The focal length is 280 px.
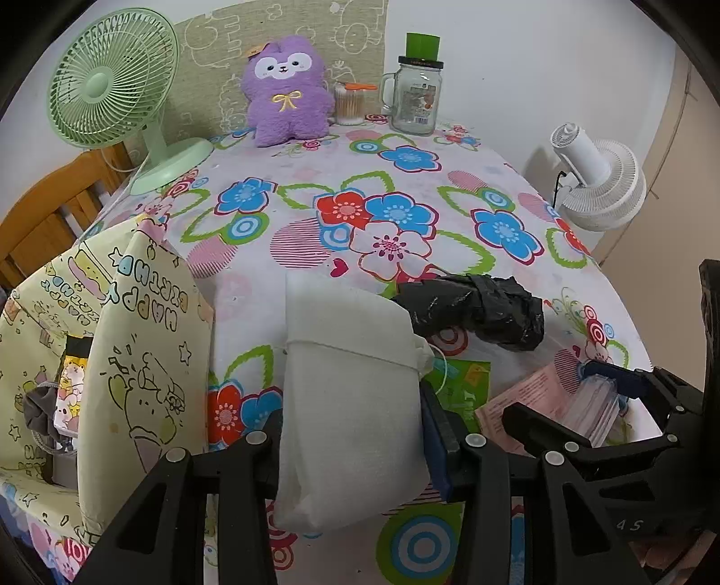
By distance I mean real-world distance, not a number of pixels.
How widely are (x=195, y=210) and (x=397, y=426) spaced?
316 mm

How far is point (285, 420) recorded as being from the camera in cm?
7.7

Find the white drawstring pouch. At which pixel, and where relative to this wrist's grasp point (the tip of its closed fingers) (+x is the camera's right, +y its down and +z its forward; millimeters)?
[352, 406], offset (-3, -5, -44)

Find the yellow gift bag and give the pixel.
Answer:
(116, 350)

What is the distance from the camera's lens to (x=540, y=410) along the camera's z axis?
0.135 meters

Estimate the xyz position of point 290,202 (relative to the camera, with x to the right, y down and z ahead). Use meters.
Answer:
(-0.076, -0.117, 0.264)

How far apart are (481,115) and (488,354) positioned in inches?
24.05

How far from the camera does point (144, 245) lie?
99 mm

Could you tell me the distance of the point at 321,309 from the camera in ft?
0.318

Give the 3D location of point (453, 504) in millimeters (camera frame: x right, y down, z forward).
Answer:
(51, 106, 123)

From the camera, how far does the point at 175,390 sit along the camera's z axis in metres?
0.110

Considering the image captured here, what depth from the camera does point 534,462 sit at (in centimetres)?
6.6

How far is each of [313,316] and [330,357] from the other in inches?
0.61

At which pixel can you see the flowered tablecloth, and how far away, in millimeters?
(405, 217), 252 millimeters

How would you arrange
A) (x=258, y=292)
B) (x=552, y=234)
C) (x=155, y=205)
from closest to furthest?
(x=258, y=292)
(x=552, y=234)
(x=155, y=205)

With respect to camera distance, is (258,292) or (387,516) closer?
(387,516)

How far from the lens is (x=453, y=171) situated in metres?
0.316

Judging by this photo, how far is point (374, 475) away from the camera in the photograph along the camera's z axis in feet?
0.267

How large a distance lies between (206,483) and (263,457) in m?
0.021

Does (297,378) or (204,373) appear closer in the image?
(297,378)
